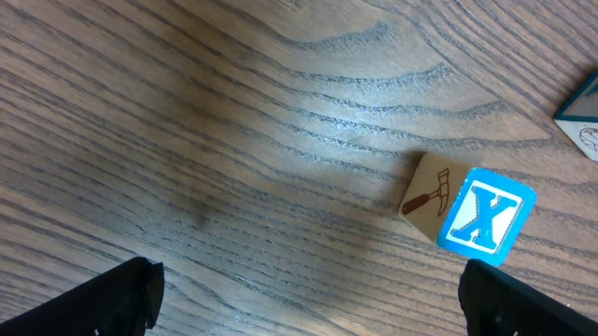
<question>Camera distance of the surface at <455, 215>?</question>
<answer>Somewhere near 10.5 centimetres.</answer>
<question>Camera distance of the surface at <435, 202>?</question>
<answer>Somewhere near 11.2 centimetres.</answer>
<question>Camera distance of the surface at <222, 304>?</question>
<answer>Somewhere near 13.4 centimetres.</answer>
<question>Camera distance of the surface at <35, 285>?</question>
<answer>Somewhere near 12.1 centimetres.</answer>
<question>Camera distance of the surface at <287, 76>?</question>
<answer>Somewhere near 11.7 centimetres.</answer>
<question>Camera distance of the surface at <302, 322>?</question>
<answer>Somewhere near 14.1 centimetres.</answer>
